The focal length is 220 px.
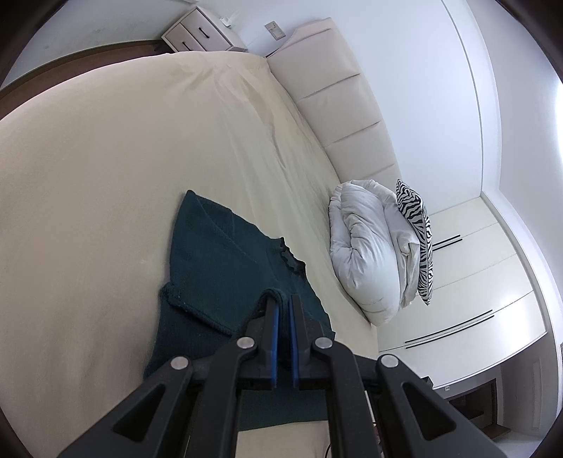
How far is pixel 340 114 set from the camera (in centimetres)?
138.2

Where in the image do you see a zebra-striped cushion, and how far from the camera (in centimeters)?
[418,240], 72.9 centimeters

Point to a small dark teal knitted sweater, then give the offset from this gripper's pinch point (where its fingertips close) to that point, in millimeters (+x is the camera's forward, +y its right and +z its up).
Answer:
[218,260], offset (134, -79, 13)

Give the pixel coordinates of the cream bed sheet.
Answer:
[88,175]

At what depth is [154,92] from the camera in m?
0.229

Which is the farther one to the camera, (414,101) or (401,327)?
(401,327)

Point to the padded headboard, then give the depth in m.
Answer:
[337, 102], 1.320 m

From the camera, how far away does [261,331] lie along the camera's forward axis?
9.0 centimetres

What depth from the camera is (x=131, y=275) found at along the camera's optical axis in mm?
161

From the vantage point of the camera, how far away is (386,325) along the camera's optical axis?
1843 mm

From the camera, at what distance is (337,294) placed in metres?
0.704

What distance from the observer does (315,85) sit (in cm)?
123.7

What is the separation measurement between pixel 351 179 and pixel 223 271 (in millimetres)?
1761

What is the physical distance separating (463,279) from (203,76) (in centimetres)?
253.6

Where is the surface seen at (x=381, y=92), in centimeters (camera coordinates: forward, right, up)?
(132.1, 82.4, 125.3)

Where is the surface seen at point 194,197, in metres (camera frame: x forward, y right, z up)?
(0.257, -0.112, 0.059)

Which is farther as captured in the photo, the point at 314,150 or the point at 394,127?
the point at 394,127

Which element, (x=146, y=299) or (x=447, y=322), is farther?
(x=447, y=322)

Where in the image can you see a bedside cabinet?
(200,33)

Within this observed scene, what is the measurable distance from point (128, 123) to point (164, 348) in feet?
0.843

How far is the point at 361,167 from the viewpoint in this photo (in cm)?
169.6

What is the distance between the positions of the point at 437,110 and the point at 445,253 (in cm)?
150.5

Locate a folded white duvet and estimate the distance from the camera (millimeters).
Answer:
(366, 246), 742 millimeters
